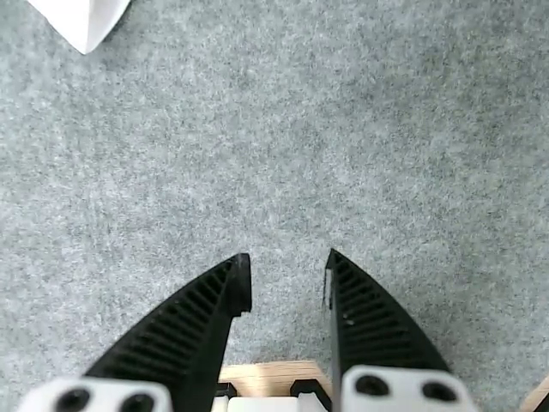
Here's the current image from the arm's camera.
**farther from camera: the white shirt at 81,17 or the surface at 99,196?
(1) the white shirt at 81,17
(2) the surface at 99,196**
(2) the surface at 99,196

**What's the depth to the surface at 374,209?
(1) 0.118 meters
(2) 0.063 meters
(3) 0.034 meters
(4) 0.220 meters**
(4) 0.220 meters

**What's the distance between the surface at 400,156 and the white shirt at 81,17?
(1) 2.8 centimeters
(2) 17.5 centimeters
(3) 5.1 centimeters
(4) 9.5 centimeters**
(2) 17.5 centimeters

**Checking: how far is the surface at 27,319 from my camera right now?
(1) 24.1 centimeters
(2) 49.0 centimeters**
(1) 24.1 centimeters

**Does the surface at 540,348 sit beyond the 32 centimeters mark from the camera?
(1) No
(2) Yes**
(1) No

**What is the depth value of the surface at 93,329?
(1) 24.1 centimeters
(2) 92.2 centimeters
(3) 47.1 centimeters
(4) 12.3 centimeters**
(1) 24.1 centimeters

